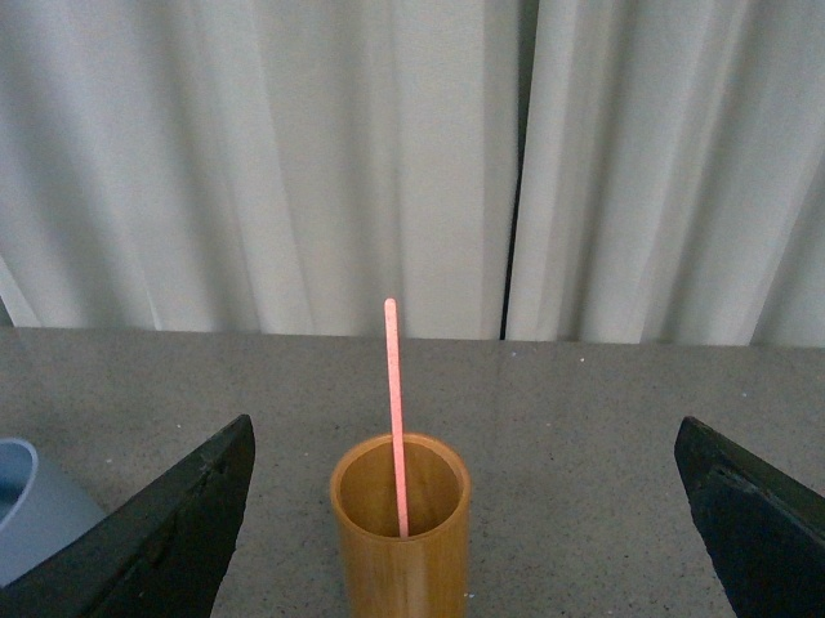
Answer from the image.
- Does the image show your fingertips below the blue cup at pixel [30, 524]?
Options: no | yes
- no
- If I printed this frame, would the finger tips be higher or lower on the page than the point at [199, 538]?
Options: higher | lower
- higher
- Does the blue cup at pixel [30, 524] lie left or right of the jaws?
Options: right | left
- left
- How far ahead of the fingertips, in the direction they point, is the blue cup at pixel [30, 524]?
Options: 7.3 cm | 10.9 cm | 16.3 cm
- 10.9 cm
